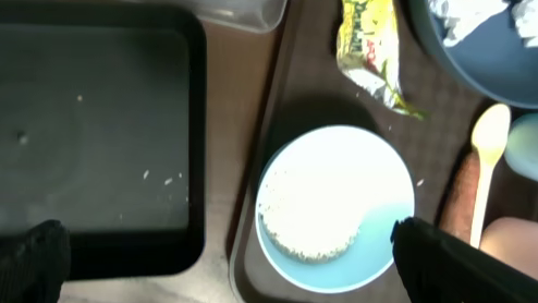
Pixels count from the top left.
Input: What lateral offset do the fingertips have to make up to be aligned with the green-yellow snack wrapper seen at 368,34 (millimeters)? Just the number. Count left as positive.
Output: -113
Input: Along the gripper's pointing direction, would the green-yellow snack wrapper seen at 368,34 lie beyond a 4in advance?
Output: yes
